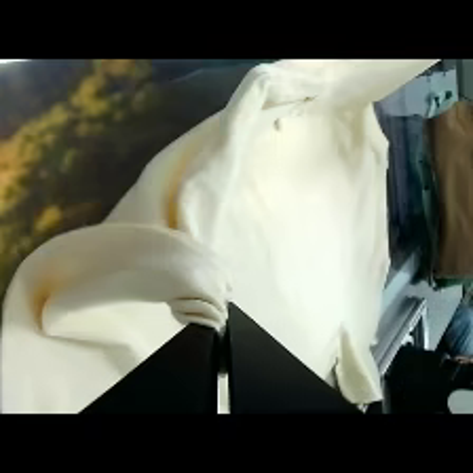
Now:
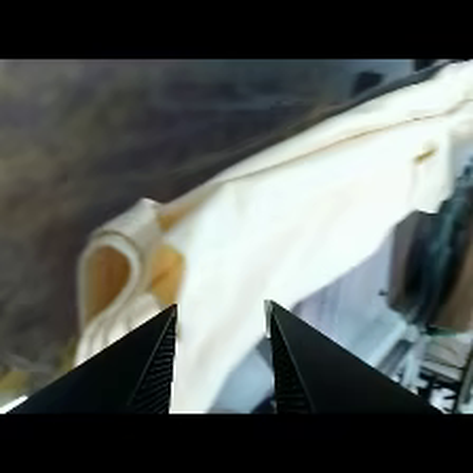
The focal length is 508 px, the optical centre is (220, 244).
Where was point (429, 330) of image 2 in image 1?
[439, 282]
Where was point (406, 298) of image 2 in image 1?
[395, 253]
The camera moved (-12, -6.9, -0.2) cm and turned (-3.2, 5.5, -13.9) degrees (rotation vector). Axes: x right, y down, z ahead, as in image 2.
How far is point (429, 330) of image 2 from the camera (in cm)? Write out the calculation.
Same point in image 1: (439, 282)
Lens distortion: small
With the camera's turn undone = (439, 282) rotated by (3.2, -5.5, 13.9) degrees = (371, 297)
Shift in x = 371 - 429 = -58 px
Pixels from centre = 371 - 220 = 151 px
Depth = (focal length × move right - pixels from centre × move ahead) / shift = (508 × (-12) - 151 × (-0.2)) / (-58) = (-6096 - (-30.2)) / (-58) = -6065.8 / (-58) = 104.6 cm
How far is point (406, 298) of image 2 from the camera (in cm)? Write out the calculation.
Same point in image 1: (395, 253)
Lens distortion: small
With the camera's turn undone = (395, 253) rotated by (3.2, -5.5, 13.9) degrees = (339, 260)
Shift in x = 339 - 406 = -67 px
Pixels from centre = 339 - 220 = 119 px
Depth = (focal length × move right - pixels from centre × move ahead) / shift = (508 × (-12) - 119 × (-0.2)) / (-67) = (-6096 - (-23.8)) / (-67) = -6072.2 / (-67) = 90.6 cm
